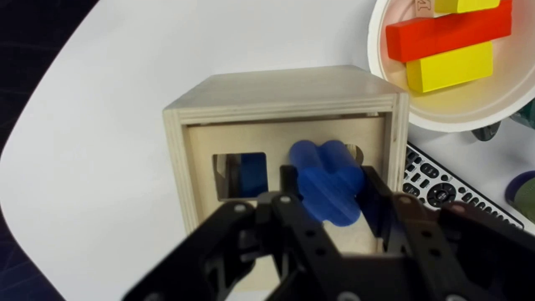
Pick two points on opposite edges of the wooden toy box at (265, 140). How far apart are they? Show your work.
Real size ≈ 13.8 cm
Endpoints: (172, 160), (408, 112)
Size in the image = √((408 − 172)² + (160 − 112)²) = 241 px
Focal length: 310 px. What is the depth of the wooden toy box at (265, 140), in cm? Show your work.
Depth = focal length × real size / size in the image = 310 × 13.8 / 241 = 17.8 cm
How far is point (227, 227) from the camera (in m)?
0.11
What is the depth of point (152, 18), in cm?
28.7
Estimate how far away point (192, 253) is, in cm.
9.4
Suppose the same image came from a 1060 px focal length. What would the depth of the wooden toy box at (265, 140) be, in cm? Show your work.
Depth = focal length × real size / size in the image = 1060 × 13.8 / 241 = 60.7 cm
